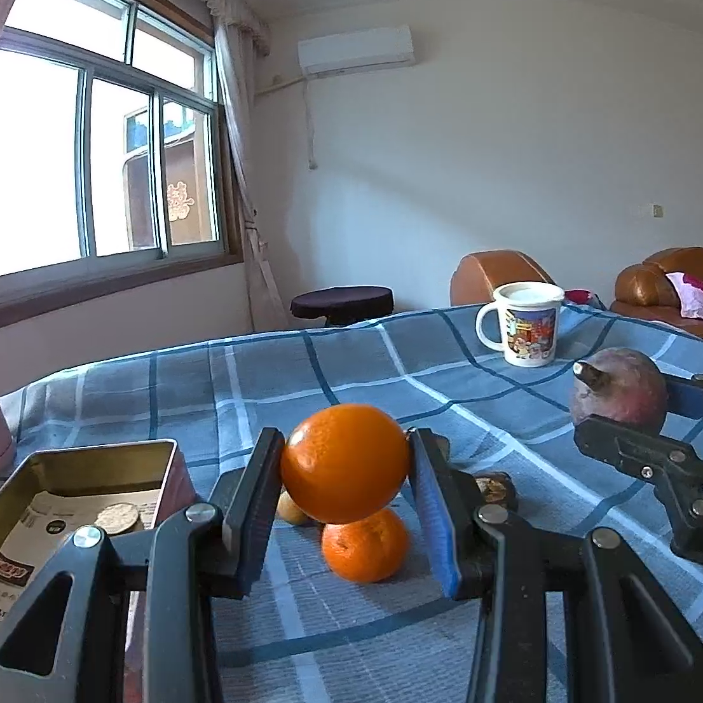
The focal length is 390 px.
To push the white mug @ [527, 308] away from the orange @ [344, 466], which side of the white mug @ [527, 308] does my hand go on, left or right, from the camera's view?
left
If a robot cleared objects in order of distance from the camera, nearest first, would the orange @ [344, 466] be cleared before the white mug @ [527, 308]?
yes
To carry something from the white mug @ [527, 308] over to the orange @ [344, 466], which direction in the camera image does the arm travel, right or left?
left
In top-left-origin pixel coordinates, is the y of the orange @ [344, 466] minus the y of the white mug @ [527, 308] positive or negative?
positive
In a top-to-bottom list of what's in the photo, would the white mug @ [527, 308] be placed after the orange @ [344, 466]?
no
